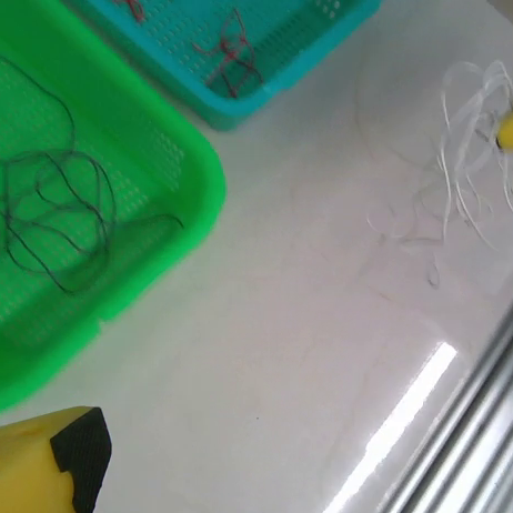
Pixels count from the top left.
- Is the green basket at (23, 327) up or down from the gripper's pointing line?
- Down
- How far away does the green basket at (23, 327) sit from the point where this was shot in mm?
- 366 millimetres
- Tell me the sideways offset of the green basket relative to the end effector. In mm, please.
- Left: 251 millimetres
